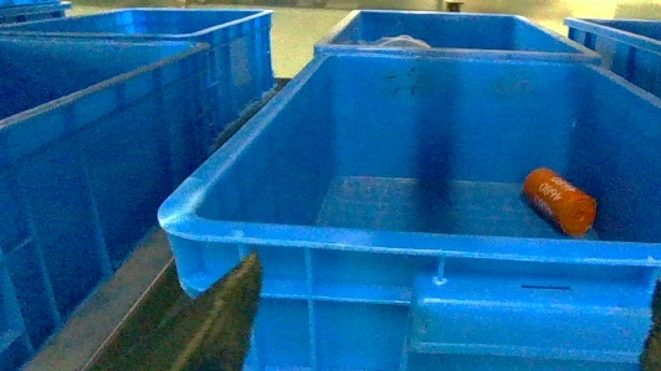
### To pick up the orange cap at (559, 200), how wide is it across (millimetres)?
43 millimeters

### Can u tell how long the orange cap at (559, 200) is
Report lengths in millimetres.
87 millimeters

### What distance separates the orange cap at (559, 200) from the camera (millimetres)?
504 millimeters

